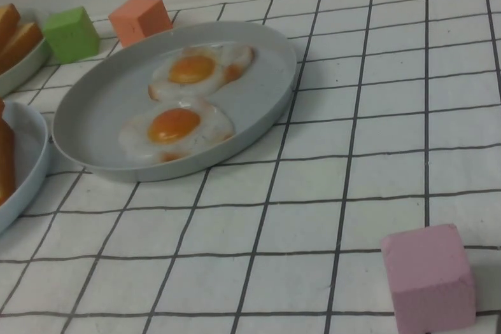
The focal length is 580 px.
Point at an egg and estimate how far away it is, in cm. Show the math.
Location: (202, 68)
Endpoints: (151, 77), (249, 64)
Apparent size = √((249 - 151)² + (77 - 64)²) = 99 px
True size ≈ 8.3 cm
Depth = focal length × true size / apparent size = 580 × 8.3 / 99 = 48.6 cm
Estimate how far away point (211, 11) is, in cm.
55.5
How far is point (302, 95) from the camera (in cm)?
42.3
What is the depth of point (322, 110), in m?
0.405
